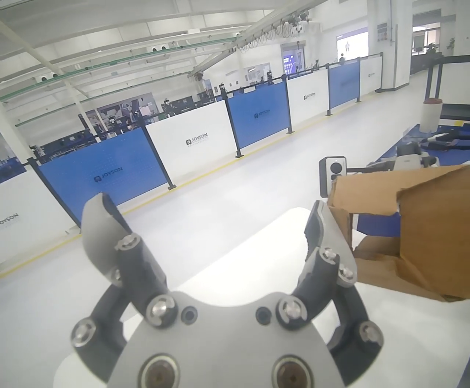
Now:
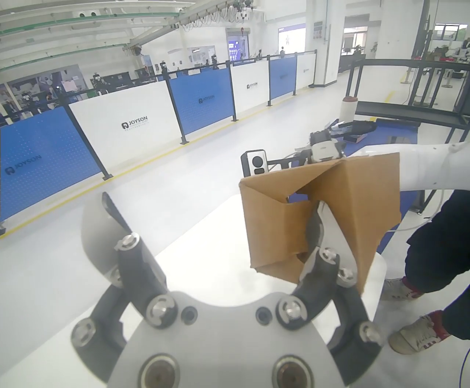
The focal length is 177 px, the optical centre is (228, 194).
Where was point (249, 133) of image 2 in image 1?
[306, 144]
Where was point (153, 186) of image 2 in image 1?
[209, 196]
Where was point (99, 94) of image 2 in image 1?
[168, 116]
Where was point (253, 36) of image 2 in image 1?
[309, 48]
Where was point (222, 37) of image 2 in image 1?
[277, 53]
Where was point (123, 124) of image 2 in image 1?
[187, 141]
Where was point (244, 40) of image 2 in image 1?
[300, 53]
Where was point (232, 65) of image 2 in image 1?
[288, 78]
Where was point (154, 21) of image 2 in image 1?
[214, 48]
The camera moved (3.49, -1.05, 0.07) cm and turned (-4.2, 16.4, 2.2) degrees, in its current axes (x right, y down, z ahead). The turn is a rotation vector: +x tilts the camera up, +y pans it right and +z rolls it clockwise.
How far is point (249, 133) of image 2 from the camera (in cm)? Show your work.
Same point in image 1: (306, 144)
Lens distortion: small
With the camera's turn undone = (306, 144) rotated by (4.2, -16.4, -2.2) degrees = (250, 132)
Shift in x = 250 - 249 = 1 px, too small to triangulate
Depth ≈ 331.3 cm
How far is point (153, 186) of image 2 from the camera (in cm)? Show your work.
Same point in image 1: (209, 196)
Lens distortion: small
With the camera's turn undone = (209, 196) rotated by (4.2, -16.4, -2.2) degrees = (154, 184)
Shift in y = 184 - 186 = -2 px, too small to triangulate
Depth ≈ 234.5 cm
